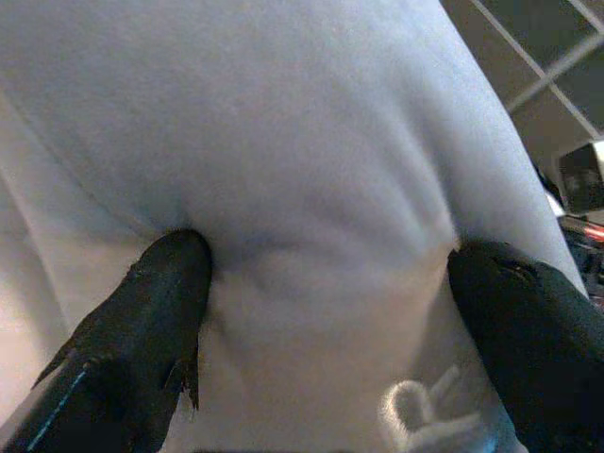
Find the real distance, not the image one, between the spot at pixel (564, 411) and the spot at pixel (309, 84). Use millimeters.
74 mm
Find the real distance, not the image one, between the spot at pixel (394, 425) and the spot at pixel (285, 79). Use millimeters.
81 mm
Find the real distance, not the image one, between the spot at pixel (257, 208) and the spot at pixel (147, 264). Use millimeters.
26 mm
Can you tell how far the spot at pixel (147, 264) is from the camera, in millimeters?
81 mm
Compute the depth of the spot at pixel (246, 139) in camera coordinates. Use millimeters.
80 mm
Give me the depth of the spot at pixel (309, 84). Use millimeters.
79 mm
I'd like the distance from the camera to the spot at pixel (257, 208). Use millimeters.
86 mm
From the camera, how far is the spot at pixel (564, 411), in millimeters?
63 mm
